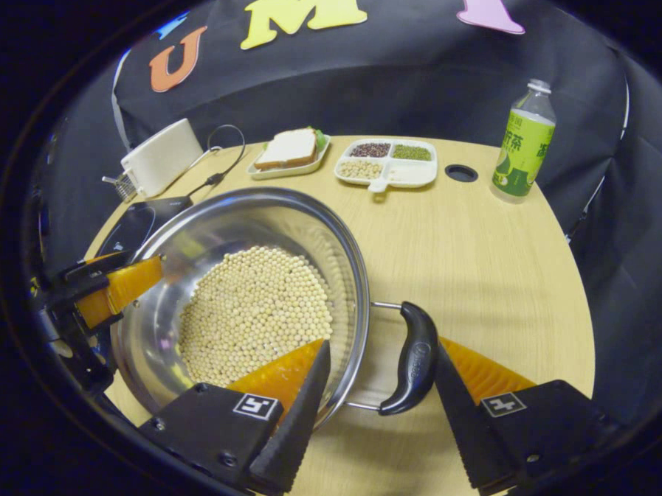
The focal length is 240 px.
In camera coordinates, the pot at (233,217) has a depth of 26 cm.
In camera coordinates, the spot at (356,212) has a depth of 31 cm.
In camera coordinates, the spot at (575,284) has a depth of 16 cm.
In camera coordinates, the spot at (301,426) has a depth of 7 cm.
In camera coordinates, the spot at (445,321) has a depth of 19 cm.
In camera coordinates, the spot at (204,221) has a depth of 25 cm.
